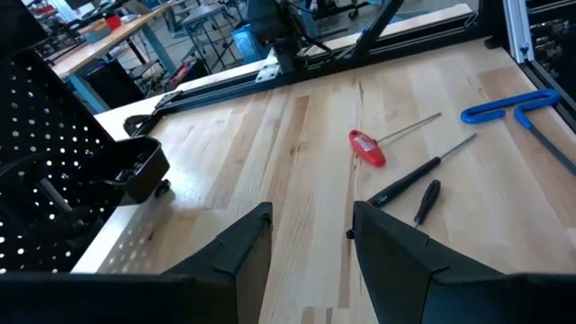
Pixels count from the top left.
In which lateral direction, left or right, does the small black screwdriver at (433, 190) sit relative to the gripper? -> Right, as far as I can tell.
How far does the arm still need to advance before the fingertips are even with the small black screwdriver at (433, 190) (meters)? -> It's 0.180m.
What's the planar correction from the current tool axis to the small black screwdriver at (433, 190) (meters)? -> Move the gripper 0.139m right and 0.074m down.
